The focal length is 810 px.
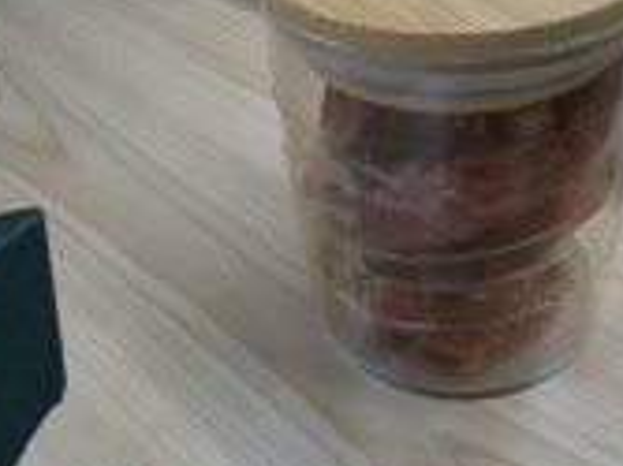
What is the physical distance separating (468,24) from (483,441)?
0.081 metres

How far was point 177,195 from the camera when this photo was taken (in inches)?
8.25

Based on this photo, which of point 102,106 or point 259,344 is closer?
point 259,344

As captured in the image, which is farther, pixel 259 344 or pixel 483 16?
pixel 259 344

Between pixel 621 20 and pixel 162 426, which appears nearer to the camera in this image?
pixel 621 20

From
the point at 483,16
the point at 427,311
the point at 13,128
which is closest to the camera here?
the point at 483,16

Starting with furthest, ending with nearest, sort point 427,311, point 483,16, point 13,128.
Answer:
point 13,128
point 427,311
point 483,16

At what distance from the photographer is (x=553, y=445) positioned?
146mm

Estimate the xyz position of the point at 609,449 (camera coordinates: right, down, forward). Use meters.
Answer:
(0.054, 0.039, 0.144)

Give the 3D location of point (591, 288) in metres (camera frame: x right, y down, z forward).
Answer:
(0.052, 0.010, 0.147)

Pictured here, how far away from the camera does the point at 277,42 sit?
12.4 centimetres

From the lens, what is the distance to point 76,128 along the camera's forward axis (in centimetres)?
23.5

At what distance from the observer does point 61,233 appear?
0.671ft

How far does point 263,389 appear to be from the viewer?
164mm

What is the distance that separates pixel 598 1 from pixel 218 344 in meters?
0.105

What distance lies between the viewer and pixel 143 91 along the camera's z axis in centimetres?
24.4

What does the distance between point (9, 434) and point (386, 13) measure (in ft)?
0.222

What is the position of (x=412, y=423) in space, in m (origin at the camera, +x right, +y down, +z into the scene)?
(0.019, 0.036, 0.154)

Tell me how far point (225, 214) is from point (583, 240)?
9.5cm

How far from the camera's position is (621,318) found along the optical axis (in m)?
0.163

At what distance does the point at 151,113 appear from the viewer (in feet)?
0.773

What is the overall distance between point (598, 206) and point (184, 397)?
3.46 inches

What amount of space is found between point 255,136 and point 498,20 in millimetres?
127
